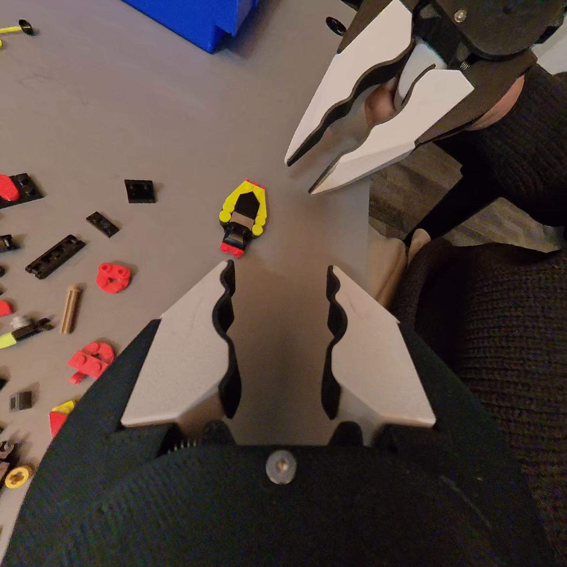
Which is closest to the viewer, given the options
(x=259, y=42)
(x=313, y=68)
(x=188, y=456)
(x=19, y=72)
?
(x=188, y=456)

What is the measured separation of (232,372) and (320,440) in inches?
4.90

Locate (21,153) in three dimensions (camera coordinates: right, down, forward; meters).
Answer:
(-0.157, -0.078, 0.159)

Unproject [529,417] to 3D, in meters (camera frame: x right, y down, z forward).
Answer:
(0.142, 0.077, 0.145)

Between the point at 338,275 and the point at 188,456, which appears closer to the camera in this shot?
the point at 188,456

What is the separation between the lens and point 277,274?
19.5 cm

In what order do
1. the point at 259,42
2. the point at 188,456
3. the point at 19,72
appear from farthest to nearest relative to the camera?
1. the point at 259,42
2. the point at 19,72
3. the point at 188,456

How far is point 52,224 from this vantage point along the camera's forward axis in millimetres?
152

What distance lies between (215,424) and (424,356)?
63mm

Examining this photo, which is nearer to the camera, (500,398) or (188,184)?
(500,398)

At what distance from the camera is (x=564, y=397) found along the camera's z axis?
0.14m

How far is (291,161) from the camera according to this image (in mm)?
170

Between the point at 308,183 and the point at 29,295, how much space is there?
8.31 inches

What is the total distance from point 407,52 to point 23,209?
23.5cm

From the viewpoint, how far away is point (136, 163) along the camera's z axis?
0.605ft

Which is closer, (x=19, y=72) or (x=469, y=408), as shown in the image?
(x=469, y=408)

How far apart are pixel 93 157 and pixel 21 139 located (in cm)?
3.7

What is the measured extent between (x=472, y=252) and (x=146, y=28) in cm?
35.4

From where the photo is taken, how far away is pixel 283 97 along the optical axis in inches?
10.55

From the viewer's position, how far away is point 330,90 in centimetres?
15.6

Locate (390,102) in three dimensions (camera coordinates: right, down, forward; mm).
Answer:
(81, -136, 197)

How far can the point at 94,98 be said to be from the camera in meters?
0.19

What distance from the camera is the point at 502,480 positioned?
50 mm
